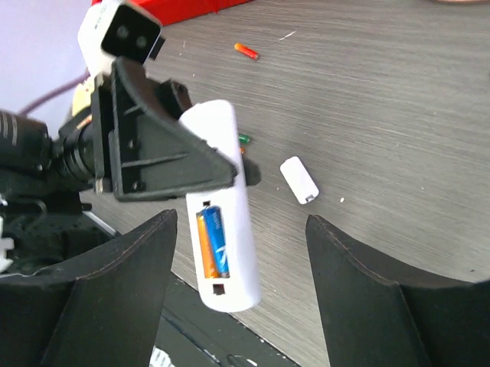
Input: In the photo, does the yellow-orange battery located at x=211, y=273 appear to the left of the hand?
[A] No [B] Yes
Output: [B]
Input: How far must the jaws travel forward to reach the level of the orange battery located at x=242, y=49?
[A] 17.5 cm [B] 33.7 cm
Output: [B]
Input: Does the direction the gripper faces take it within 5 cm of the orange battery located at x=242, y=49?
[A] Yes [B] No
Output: [B]
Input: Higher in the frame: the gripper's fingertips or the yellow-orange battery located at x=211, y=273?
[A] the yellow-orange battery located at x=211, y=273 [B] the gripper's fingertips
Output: [B]
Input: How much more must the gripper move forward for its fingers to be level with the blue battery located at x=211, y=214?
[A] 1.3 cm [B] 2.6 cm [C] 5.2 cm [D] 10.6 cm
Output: [B]
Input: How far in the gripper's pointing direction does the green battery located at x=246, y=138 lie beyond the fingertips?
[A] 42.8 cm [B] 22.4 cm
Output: [B]
